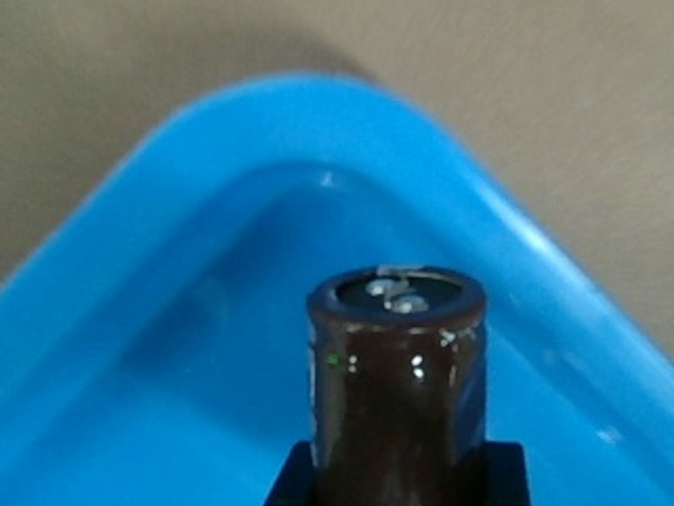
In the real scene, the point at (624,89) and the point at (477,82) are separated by 3 centimetres, point to point.
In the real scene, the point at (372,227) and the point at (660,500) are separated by 10 centimetres, point to point.
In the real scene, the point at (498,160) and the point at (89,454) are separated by 11 centimetres, point to point.
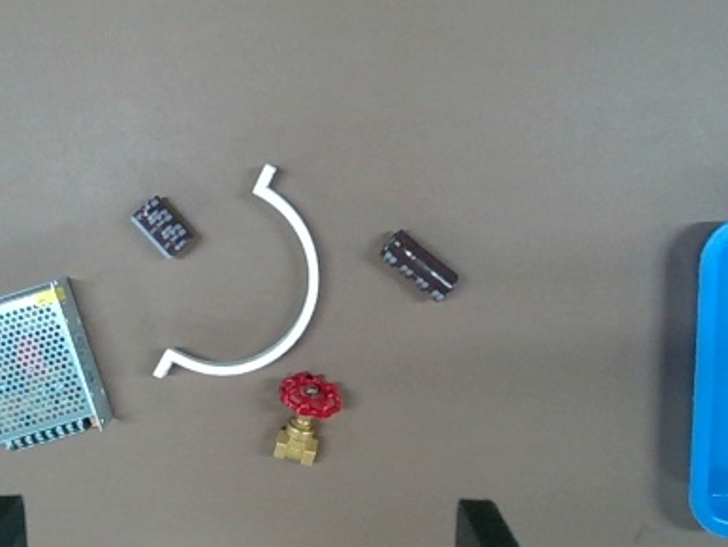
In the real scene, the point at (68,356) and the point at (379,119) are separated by 32 centimetres, point to point.
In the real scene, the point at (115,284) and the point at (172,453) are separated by 16 centimetres, point to point.
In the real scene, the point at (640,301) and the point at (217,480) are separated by 39 centimetres, point to point.
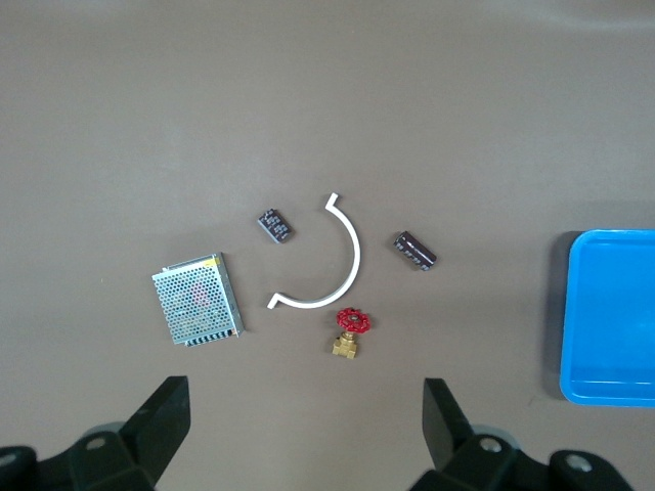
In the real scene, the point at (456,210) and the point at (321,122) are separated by 24 centimetres, point to point.
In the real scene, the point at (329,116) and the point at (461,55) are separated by 21 centimetres, point to point.
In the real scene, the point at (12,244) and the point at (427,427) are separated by 73 centimetres, point to point.
